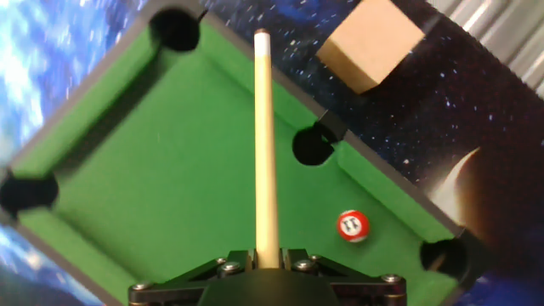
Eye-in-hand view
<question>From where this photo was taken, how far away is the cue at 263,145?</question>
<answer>about 18.2 cm</answer>
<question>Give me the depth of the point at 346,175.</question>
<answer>about 32.2 cm</answer>
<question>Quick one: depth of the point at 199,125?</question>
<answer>about 31.3 cm</answer>
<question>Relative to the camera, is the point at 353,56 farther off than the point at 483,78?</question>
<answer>no</answer>
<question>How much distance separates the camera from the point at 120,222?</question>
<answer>about 31.0 cm</answer>
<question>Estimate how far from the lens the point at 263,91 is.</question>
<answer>about 19.5 cm</answer>
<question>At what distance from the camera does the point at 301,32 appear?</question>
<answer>about 37.1 cm</answer>
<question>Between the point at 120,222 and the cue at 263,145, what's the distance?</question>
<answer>about 18.4 cm</answer>
